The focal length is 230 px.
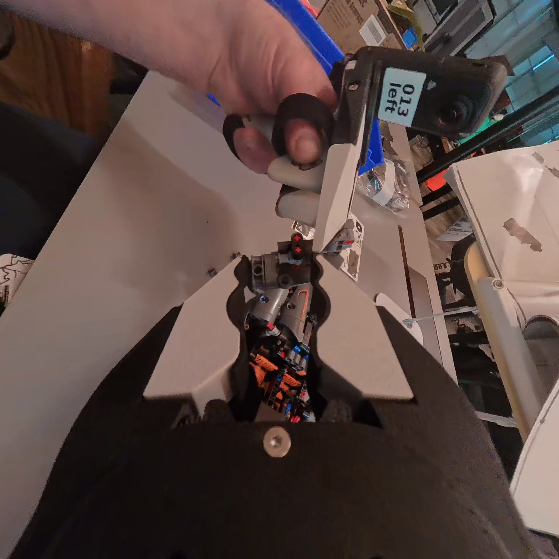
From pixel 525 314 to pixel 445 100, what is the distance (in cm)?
26.7

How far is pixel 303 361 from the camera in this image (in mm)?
226

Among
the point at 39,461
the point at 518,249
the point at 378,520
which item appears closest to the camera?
the point at 378,520

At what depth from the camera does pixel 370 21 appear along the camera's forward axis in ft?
1.940

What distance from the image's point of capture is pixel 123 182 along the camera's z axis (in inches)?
9.10

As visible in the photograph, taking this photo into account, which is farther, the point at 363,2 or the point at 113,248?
the point at 363,2

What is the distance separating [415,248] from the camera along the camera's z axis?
0.638 m

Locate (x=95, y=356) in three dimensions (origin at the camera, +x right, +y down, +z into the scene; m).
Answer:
(-0.142, 0.060, 0.181)

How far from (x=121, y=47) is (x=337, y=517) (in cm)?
29.4

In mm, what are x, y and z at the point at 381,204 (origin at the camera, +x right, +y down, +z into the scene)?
(243, -178, 558)

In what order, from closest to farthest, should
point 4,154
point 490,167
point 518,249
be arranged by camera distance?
1. point 4,154
2. point 518,249
3. point 490,167

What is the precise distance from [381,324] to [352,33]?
864 mm

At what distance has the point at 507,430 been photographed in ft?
2.969

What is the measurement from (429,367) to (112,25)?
28.7 centimetres

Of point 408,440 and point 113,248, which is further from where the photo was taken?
point 113,248

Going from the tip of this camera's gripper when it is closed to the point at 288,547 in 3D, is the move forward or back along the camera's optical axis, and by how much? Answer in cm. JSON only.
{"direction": "back", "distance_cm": 11.5}

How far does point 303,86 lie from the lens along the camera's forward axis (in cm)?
15.5

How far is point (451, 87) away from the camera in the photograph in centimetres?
16.3

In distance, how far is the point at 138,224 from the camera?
22.8 cm

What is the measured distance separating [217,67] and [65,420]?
10.92 inches

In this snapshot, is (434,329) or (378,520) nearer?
(378,520)

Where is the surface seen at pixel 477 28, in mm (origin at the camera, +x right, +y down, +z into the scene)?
(868, -1102, 1030)

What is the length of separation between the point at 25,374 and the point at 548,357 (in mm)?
473

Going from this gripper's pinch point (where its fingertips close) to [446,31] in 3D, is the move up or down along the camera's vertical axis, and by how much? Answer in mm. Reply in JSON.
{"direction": "up", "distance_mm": 1193}

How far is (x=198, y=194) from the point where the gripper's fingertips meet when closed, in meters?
0.182

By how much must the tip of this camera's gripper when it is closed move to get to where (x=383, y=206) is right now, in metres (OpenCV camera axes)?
(0.251, -0.160, 0.413)

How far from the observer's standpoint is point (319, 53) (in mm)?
426
